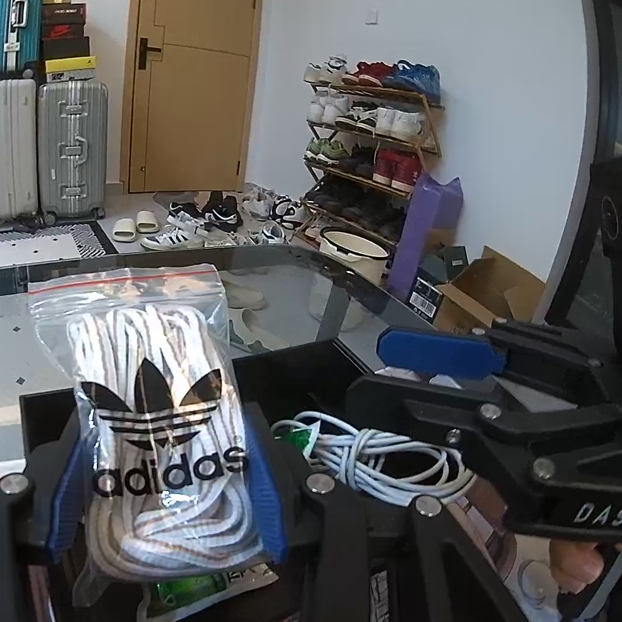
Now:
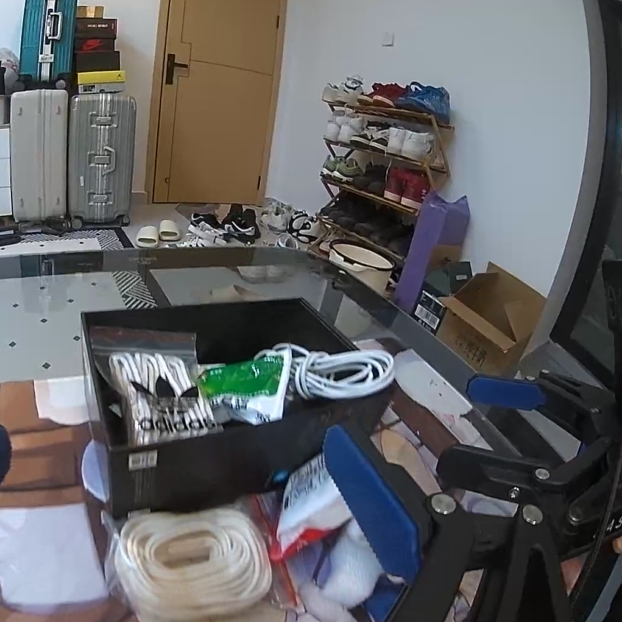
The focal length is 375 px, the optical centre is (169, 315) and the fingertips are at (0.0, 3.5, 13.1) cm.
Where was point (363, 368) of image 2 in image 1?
[432, 458]
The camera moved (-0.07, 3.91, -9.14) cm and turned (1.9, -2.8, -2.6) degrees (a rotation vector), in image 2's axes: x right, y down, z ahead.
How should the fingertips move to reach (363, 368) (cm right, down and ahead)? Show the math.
In image 1: (432, 458)
Lens distortion: too large to triangulate
Estimated depth ≈ 21.3 cm
Right of the camera ≈ 12.3 cm
Down from the camera ≈ 3.4 cm
Offset = (right, down, depth) − fingertips = (12.3, 3.4, 21.3) − (0.0, 3.5, 13.1) = (12.3, -0.1, 8.2) cm
Would the fingertips close on that exact spot? no
